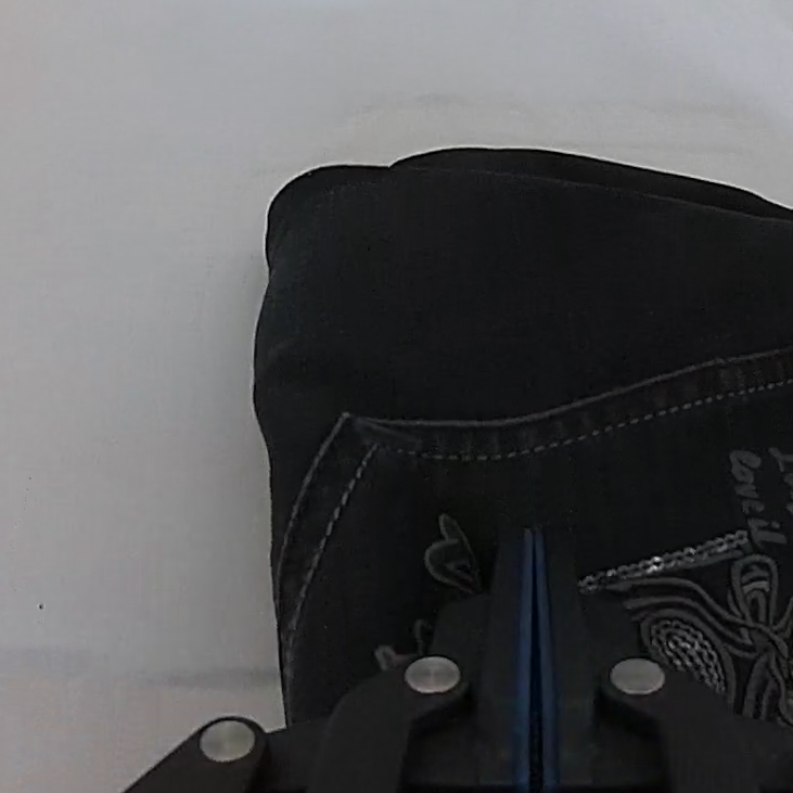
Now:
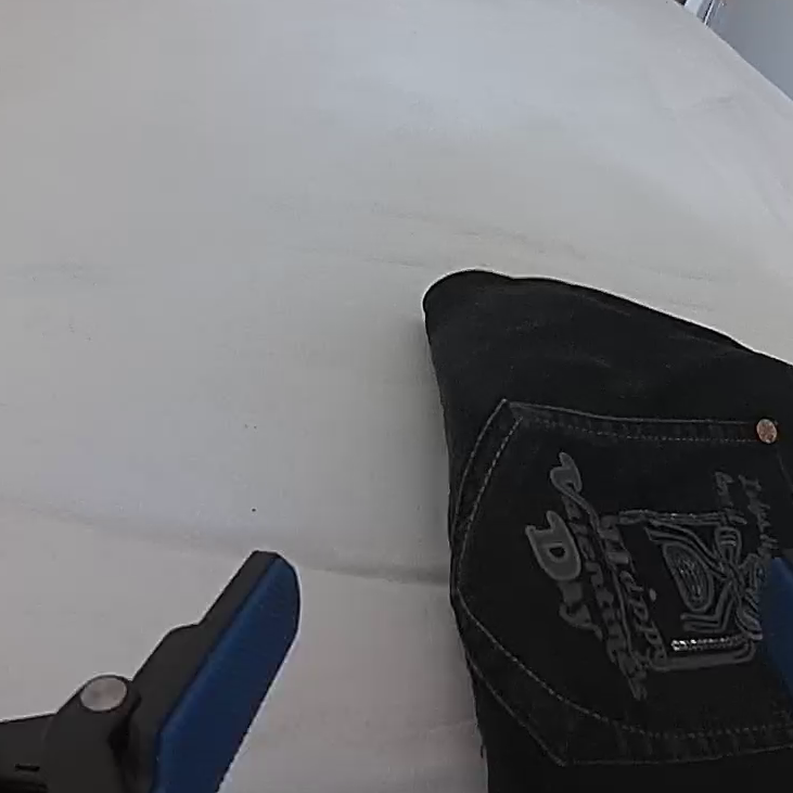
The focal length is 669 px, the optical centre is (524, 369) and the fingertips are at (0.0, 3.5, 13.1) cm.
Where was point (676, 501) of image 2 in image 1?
[661, 532]
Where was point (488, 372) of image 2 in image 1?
[323, 365]
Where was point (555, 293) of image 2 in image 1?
[458, 181]
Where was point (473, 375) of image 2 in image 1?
[297, 375]
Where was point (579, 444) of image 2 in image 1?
[474, 485]
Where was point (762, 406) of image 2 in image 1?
out of view
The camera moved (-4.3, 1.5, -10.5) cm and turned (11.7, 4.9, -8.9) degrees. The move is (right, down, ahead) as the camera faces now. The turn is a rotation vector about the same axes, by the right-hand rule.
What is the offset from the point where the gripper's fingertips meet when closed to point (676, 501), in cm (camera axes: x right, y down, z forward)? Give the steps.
Match in image 1: (661, 532)
Lens distortion: small
With the camera's turn undone = (661, 532) rotated by (-11.7, -4.9, 8.9) degrees = (571, 700)
Disparity in y = 700 - 501 = 199 px
Pixels from centre = 700 - 369 = 331 px
Depth = (focal length × move down - pixels from centre × move ahead) / disparity = (669 × 1.5 - 331 × (-10.5)) / 199 = (1003.5 - (-3475.5)) / 199 = 4479 / 199 = 22.5 cm
Right of the camera ≈ 5.3 cm
Down from the camera ≈ 4.6 cm
Offset = (right, down, depth) - fingertips = (5.3, 4.6, 22.5) - (0.0, 3.5, 13.1) = (5.3, 1.1, 9.4) cm
Between the fingers? no
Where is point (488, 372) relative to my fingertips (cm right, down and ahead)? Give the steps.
Match in image 1: (323, 365)
Lens distortion: small
With the camera's turn undone = (323, 365) rotated by (-11.7, -4.9, 8.9) degrees = (248, 467)
Disparity in x = 248 - 488 = -240 px
Pixels from centre = 248 - 524 = -276 px
Depth = (focal length × move right - pixels from centre × move ahead) / disparity = (669 × (-4.3) - (-276) × (-10.5)) / (-240) = (-2876.7 - 2898) / (-240) = -5774.7 / (-240) = 24.1 cm
Right of the camera = (x - centre x) × depth / focal length = (488 - 524) × 24.1 / 669 = -1.3 cm
Down from the camera = (y - centre y) × depth / focal length = (372 - 369) × 24.1 / 669 = 0.1 cm
Offset = (right, down, depth) - fingertips = (-1.3, 0.1, 24.1) - (0.0, 3.5, 13.1) = (-1.3, -3.4, 11.0) cm
Between the fingers? no
